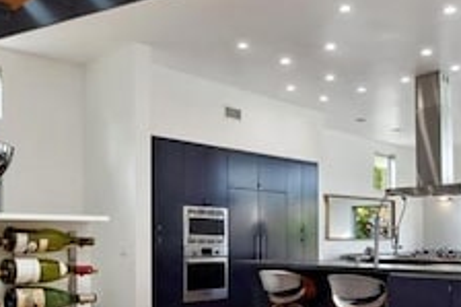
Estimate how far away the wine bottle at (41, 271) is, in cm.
176.6
